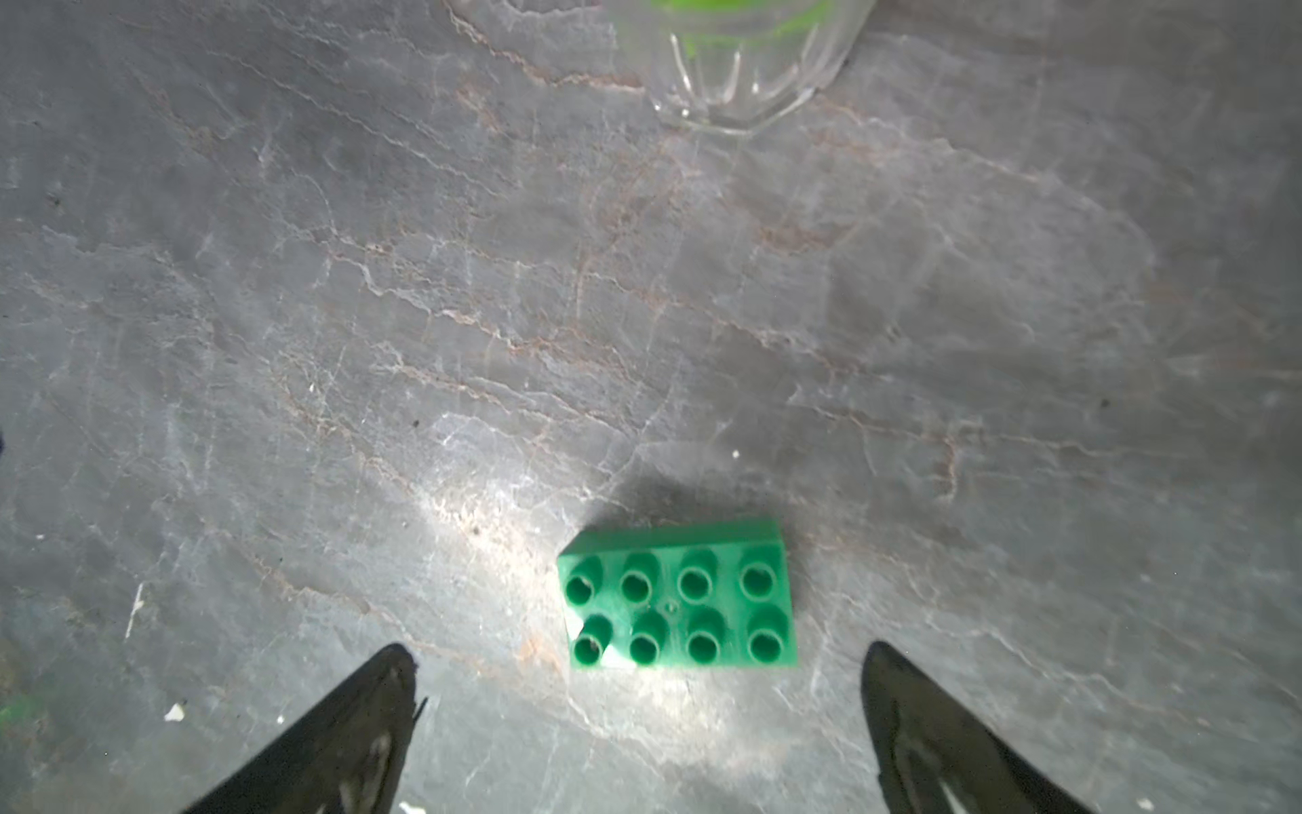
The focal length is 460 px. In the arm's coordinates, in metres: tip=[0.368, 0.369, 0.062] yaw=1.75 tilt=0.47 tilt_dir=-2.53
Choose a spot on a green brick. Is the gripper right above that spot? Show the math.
Green brick: pixel (675, 595)
Spot straight below the gripper: (664, 597)
Error right in the picture ≈ 0.003 m
Error up in the picture ≈ 0.001 m
Picture right, in the arm's axes = (cos(yaw), sin(yaw)) = (cos(1.75), sin(1.75)) = (-0.178, 0.984)
Picture up, in the arm's axes = (-sin(yaw), cos(yaw)) = (-0.984, -0.178)
Move = error right × picture right + error up × picture up = 0.003 × (-0.178, 0.984) + 0.001 × (-0.984, -0.178) = (-0.002, 0.003) m
New position = tip + move = (0.368, 0.369) + (-0.002, 0.003) = (0.366, 0.372) m
Length of the move = √((-0.002)² + 0.003²) = 0.004 m
Lined up (within 0.02 m)? 0.004 < 0.02, so yes
